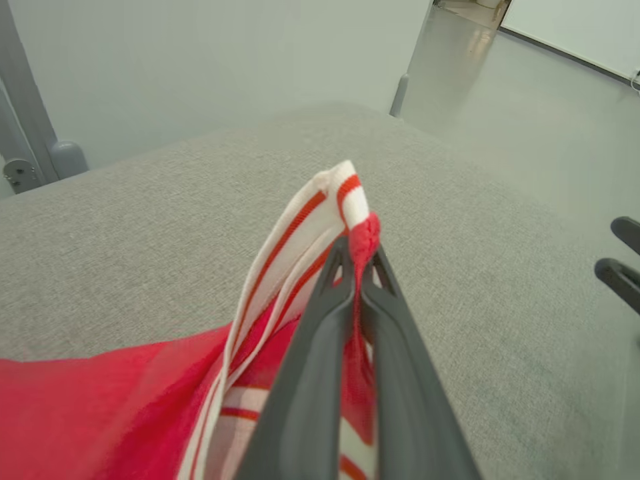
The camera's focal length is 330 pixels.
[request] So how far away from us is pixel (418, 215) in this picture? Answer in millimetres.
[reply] 329
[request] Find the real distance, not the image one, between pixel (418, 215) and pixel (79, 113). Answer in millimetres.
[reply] 535
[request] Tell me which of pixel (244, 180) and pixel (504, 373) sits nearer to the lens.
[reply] pixel (504, 373)
